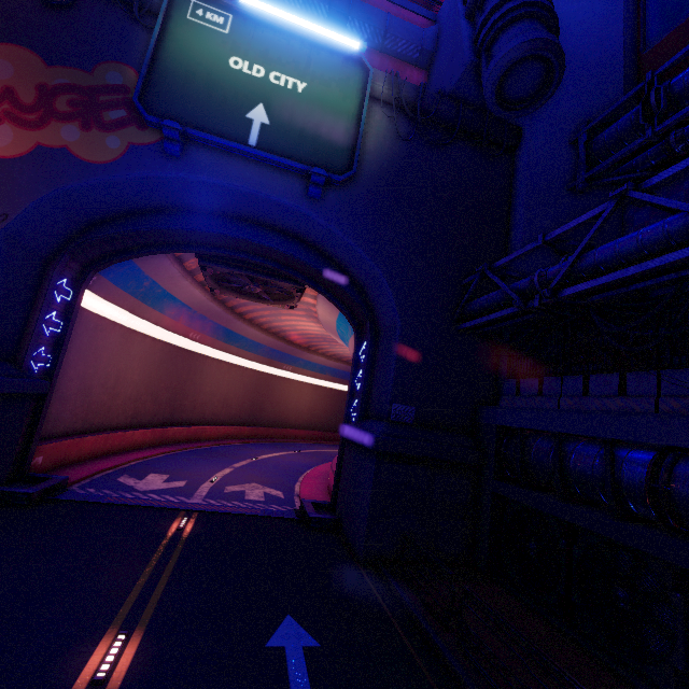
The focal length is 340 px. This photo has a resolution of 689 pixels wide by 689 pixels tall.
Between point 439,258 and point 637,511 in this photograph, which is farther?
point 439,258

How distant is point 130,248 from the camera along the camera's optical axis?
15516mm

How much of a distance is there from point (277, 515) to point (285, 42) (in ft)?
61.8

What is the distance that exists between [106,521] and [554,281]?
15763 millimetres

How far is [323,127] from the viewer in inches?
513

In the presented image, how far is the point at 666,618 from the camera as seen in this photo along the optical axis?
7352mm

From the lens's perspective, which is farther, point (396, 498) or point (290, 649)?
point (396, 498)

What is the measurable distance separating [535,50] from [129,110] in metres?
13.9

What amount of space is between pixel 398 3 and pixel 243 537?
86.0 ft

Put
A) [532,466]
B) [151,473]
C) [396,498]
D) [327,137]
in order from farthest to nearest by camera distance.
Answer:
[151,473], [327,137], [396,498], [532,466]

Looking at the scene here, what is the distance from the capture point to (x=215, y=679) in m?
5.93

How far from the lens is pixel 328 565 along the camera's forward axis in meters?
10.9

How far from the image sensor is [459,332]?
1403 cm

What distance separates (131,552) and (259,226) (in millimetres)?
12540

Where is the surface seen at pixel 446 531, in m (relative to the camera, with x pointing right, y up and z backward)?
(3.62, -6.64, -12.24)

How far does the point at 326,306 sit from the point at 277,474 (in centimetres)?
1169

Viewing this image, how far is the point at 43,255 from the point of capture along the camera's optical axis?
41.0 feet

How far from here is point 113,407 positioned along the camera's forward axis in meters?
21.1

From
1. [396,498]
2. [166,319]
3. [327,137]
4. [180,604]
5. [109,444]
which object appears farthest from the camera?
[166,319]

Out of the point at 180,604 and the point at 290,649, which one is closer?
the point at 290,649

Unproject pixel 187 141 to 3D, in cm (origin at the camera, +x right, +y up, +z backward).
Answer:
(-558, 723, -1227)

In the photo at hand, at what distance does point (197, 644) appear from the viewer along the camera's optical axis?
668 centimetres

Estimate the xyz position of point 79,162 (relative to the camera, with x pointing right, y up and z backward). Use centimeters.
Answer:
(-868, 597, -1127)
